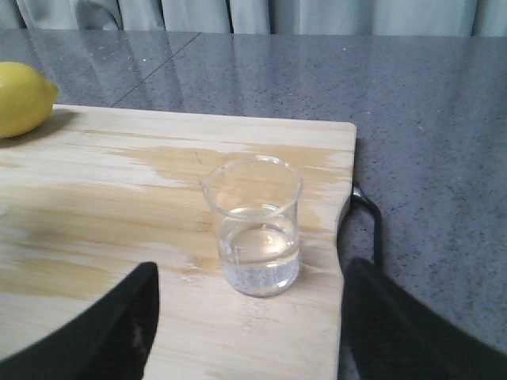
With col = int(2 * x / width), which index would the lemon get, column 1 or column 0?
Column 0

Would nudging the camera leftward bring the lemon closer to the middle of the view?
Yes

